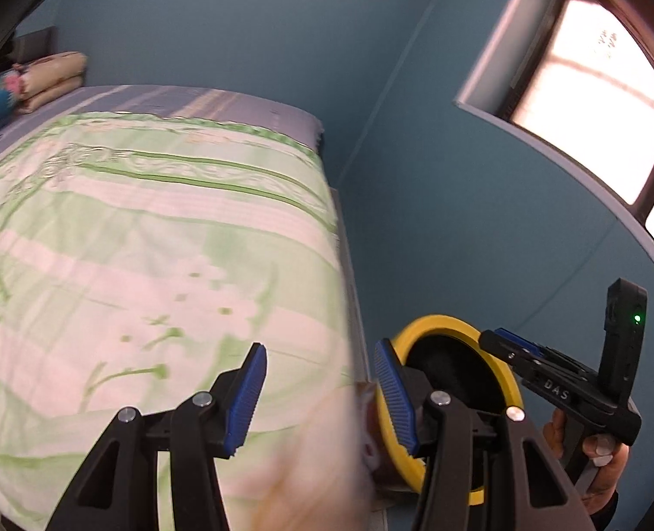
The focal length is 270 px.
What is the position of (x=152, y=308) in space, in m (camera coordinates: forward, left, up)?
(0.230, 0.181, -0.042)

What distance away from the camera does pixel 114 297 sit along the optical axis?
0.721ft

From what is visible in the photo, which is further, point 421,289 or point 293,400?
point 421,289

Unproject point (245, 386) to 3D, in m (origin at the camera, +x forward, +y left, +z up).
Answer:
(0.082, 0.028, -0.042)

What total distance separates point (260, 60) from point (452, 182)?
128.8 centimetres

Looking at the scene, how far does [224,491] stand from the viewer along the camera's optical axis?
139 millimetres

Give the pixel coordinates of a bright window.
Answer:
[588, 96]

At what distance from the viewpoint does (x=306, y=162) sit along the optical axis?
621mm

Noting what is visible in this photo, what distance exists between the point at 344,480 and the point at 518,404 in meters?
0.30

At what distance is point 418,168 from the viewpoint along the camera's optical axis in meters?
0.88

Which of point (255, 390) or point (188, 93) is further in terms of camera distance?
point (188, 93)

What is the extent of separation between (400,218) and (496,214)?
0.44m

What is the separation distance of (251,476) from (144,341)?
0.16 m

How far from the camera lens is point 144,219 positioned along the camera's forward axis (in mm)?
318

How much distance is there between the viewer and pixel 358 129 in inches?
59.36

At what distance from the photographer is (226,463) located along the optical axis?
0.15 meters

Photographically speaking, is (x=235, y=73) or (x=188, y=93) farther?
(x=235, y=73)

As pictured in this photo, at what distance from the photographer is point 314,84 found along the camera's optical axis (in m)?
1.30
